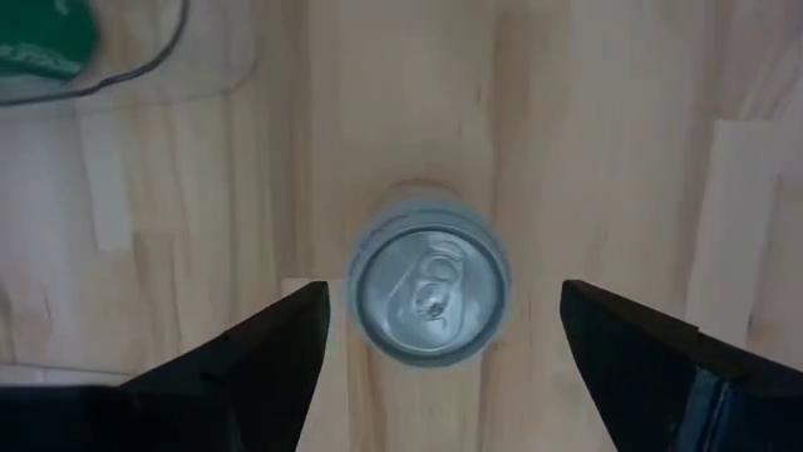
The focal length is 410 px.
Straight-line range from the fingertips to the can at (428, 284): 3 cm.
